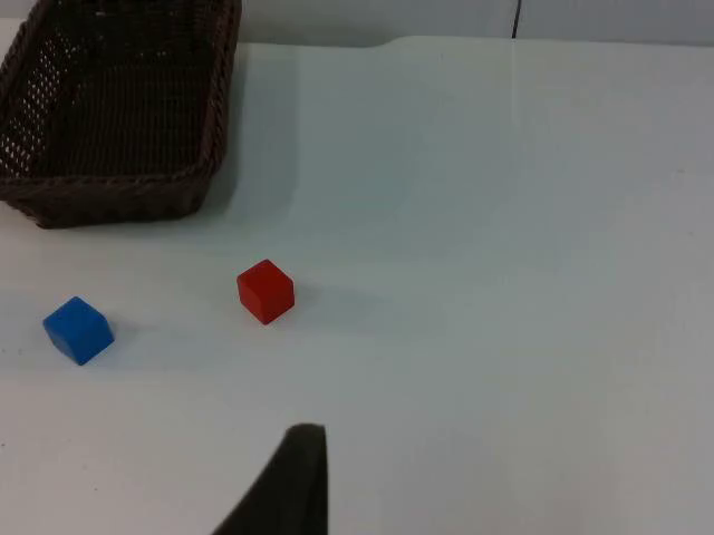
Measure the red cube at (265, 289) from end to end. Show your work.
Real span ≈ 4.2 cm
Edge pixels: (251, 268), (282, 315)
Apparent span = sqrt((282 - 251)^2 + (315 - 268)^2) = 56 px
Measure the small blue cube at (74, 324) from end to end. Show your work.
Real span ≈ 4.1 cm
Edge pixels: (60, 307), (98, 354)
Apparent span = sqrt((98 - 60)^2 + (354 - 307)^2) = 60 px
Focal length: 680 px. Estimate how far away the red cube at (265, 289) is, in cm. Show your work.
Depth = focal length * real span / apparent span = 680 * 4.2 / 56 = 51.0 cm
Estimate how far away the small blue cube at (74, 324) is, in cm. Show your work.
Depth = focal length * real span / apparent span = 680 * 4.1 / 60 = 46.5 cm
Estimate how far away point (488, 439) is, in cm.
43.1
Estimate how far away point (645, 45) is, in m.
0.731
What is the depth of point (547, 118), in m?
0.650
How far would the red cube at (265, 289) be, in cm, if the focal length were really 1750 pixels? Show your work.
Depth = focal length * real span / apparent span = 1750 * 4.2 / 56 = 131.2 cm
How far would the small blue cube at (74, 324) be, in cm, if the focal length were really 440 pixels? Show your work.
Depth = focal length * real span / apparent span = 440 * 4.1 / 60 = 30.1 cm
